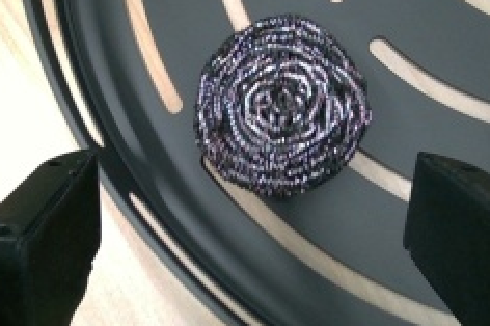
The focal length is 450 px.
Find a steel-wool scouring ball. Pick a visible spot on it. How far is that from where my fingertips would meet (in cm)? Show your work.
Where the fingertips would meet: at (244, 169), depth ≈ 11.2 cm
Steel-wool scouring ball: at (281, 104), depth ≈ 14.2 cm
Forward = object depth − fingertip depth = 14.2 − 11.2 = 3.0 cm
Right of the fingertips ≈ 1.4 cm
Down from the fingertips ≈ -1.8 cm
Distance = √(forward² + right² + down²) = √(3.0² + 1.4² + (-1.8)²) = 3.8 cm
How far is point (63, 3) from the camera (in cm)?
19.4
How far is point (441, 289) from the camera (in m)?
0.086
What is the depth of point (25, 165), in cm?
19.4
